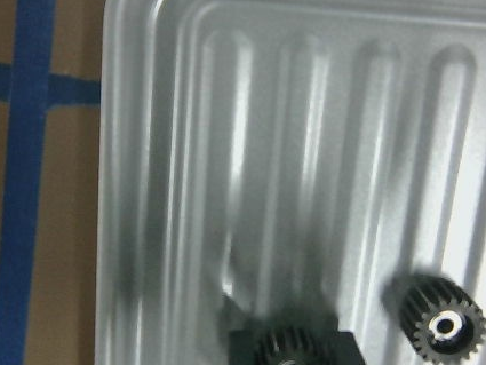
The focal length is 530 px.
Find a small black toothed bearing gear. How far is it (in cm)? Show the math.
Pixel: (444, 324)
Endpoints: (415, 347), (467, 294)
Size in pixels = √((467 − 415)² + (347 − 294)²) = 74 px
Physical size ≈ 2.1 cm
Distance = focal length × physical size / size in pixels = 530 × 2.1 / 74 = 15.0 cm
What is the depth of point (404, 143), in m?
0.147
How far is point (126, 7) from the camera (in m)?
0.130
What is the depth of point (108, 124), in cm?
13.6
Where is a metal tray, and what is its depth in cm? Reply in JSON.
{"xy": [349, 104], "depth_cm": 14.4}
